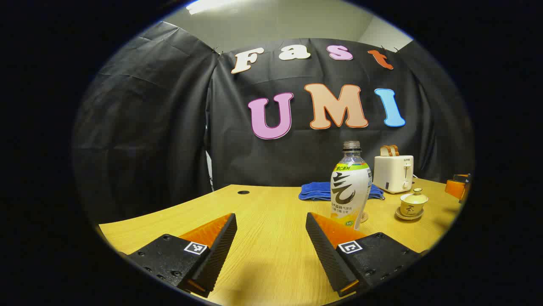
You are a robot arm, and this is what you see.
Estimate the camera's range to point (x=229, y=185).

0.790 m.

how far is point (x=250, y=116) from point (x=210, y=226) in real life

0.794 m.

Who's farther from the camera here, point (x=350, y=102) or point (x=250, y=116)?

Point (x=250, y=116).

Find the distance between point (x=279, y=251) and the camera.

0.178 m.

Camera distance of point (x=210, y=226)?

0.104 m.

distance camera point (x=237, y=102)

0.798 m.

In this picture, how far from the camera is point (x=230, y=156)?

0.793 m.

